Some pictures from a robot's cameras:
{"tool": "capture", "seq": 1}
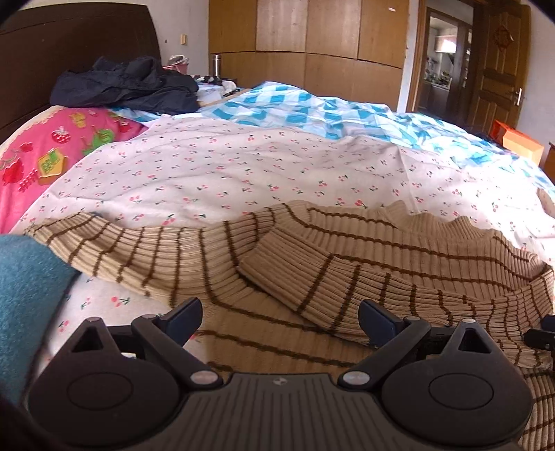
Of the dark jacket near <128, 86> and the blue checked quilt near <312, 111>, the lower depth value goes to the dark jacket.
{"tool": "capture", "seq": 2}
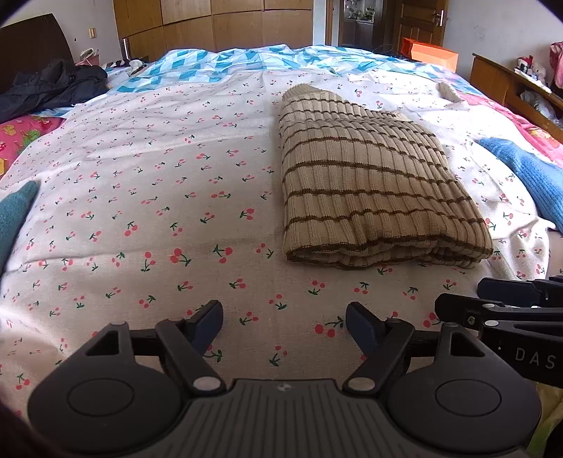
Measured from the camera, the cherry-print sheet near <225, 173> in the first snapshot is 36.6 centimeters away.
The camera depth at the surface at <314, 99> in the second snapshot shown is 31.6 centimeters.
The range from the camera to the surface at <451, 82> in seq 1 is 302.1 centimeters.
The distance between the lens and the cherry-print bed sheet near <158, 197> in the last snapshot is 25.1 centimeters.
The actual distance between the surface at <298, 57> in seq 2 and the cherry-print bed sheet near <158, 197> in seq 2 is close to 77.0 centimeters.
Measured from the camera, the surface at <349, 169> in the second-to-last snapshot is 38.4 centimeters away.
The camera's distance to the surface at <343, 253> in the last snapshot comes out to 18.6 centimeters.
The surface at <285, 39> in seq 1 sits 164.5 centimeters from the camera.
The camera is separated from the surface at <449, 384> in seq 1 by 4.9 centimeters.
